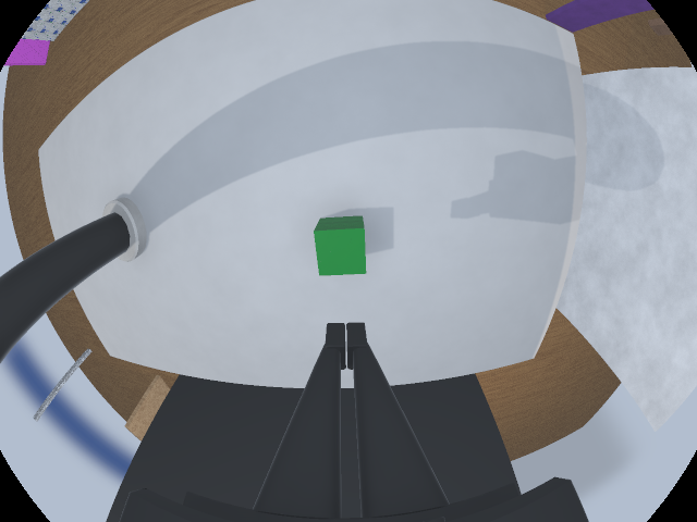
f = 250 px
Seen from the camera, the block at pixel (340, 246) lies at a depth of 21 cm.
Of the spot at (123, 186) and the spot at (423, 34), the one in front from the camera's view is the spot at (423, 34).
In camera coordinates, the spot at (349, 202) has a depth of 24 cm.
Looking through the camera, the spot at (162, 271) is about 28 cm away.
The straight-line distance between the block at pixel (340, 246) and the spot at (349, 202) is 5 cm.
The spot at (368, 144) lies at roughly 21 cm from the camera.
